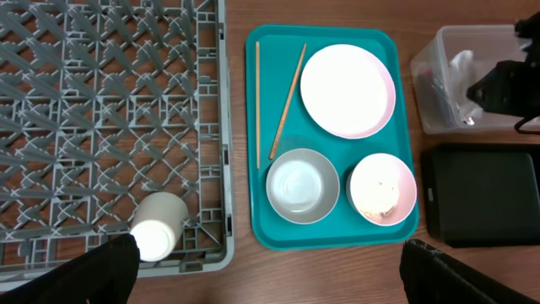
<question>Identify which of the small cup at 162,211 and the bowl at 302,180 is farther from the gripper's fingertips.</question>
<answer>The bowl</answer>
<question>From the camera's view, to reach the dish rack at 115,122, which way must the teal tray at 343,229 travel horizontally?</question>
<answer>Left</answer>
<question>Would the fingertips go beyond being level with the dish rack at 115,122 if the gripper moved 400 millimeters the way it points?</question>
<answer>Yes</answer>
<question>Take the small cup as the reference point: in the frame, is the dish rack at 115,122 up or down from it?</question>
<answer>Up</answer>
